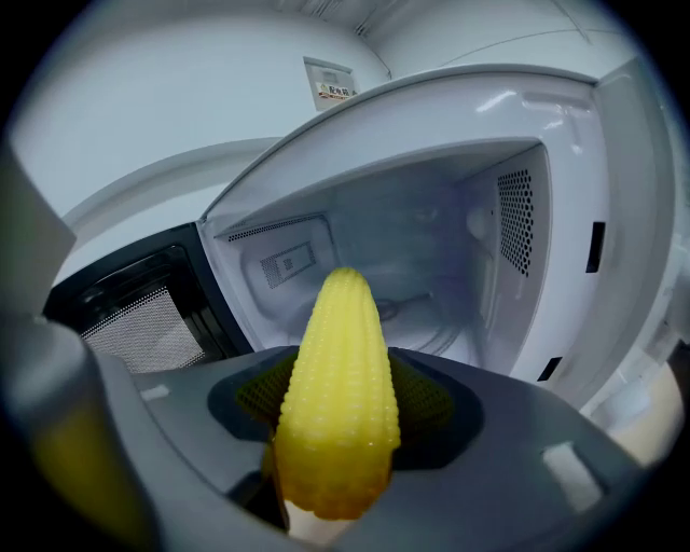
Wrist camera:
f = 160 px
<question>From where this photo was taken, how far away is the corn, in cm? Digits only. Not visible? Then just say "null".</question>
<answer>6.1</answer>
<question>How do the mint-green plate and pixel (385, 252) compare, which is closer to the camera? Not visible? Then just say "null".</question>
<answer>null</answer>
